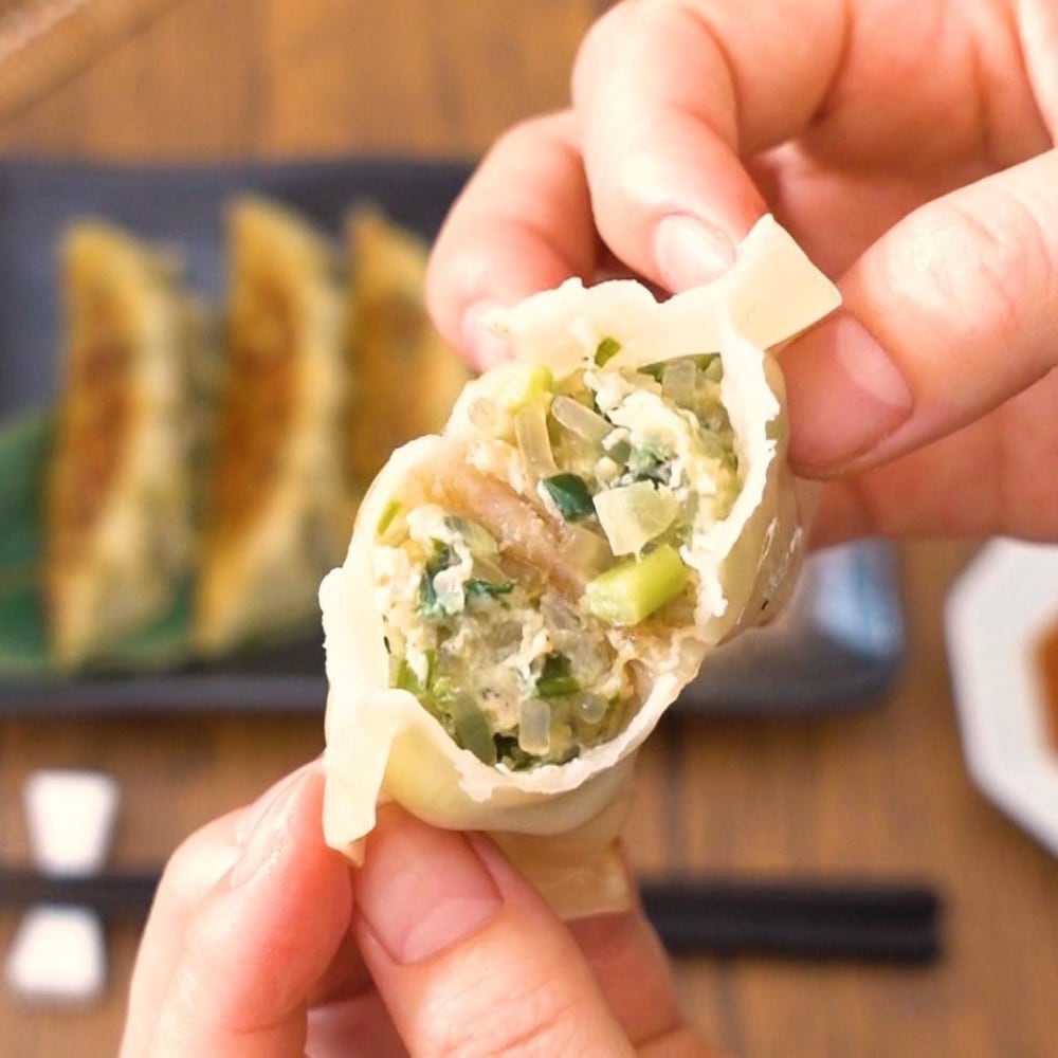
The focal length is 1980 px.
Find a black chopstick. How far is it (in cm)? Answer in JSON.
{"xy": [797, 919], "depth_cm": 35.8}
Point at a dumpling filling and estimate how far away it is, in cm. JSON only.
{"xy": [557, 554], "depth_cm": 21.7}
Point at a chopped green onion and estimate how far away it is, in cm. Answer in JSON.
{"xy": [637, 587], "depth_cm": 21.0}
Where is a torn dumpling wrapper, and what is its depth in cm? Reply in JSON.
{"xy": [564, 566], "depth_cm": 21.8}
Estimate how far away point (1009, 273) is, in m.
0.217
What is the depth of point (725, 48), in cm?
27.5
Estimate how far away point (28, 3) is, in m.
0.502
